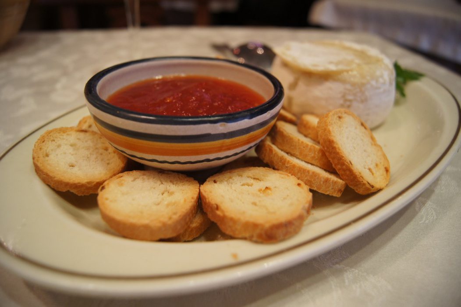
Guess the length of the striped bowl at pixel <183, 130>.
Around 88 mm.
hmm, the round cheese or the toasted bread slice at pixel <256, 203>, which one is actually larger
The round cheese.
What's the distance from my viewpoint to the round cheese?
Around 264 mm.
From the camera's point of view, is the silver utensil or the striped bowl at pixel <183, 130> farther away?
The silver utensil.
